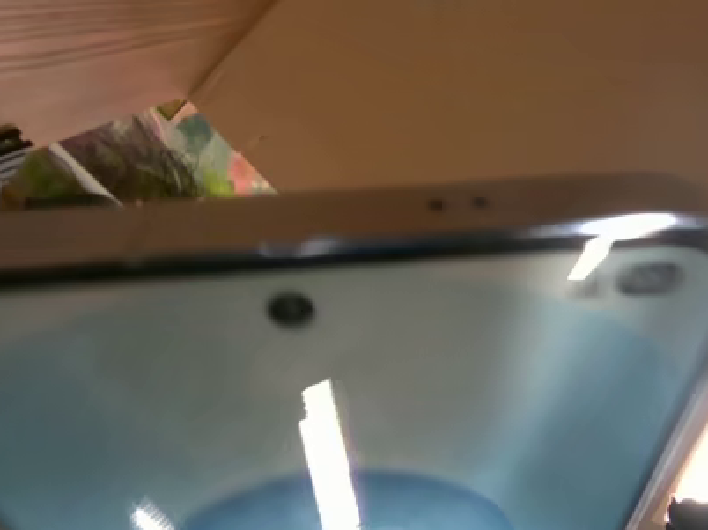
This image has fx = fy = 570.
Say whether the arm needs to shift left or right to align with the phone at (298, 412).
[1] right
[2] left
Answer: [2]
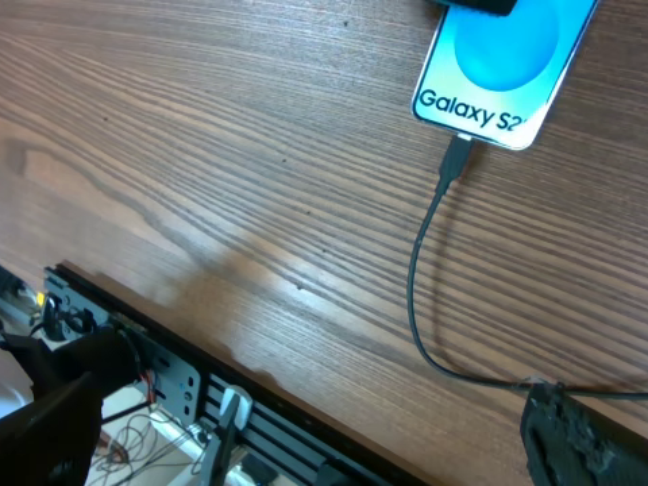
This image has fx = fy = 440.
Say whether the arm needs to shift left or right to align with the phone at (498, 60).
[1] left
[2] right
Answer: [2]
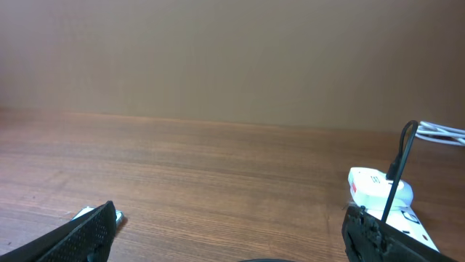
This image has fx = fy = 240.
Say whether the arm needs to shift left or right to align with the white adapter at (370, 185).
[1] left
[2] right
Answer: [2]
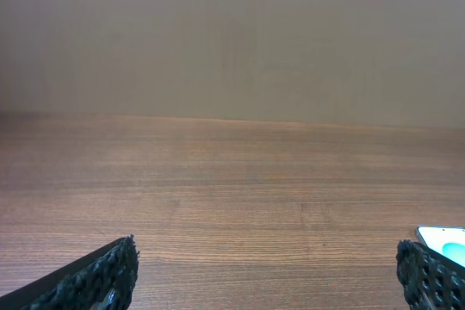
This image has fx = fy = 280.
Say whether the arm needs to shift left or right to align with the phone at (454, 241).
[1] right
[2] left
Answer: [1]
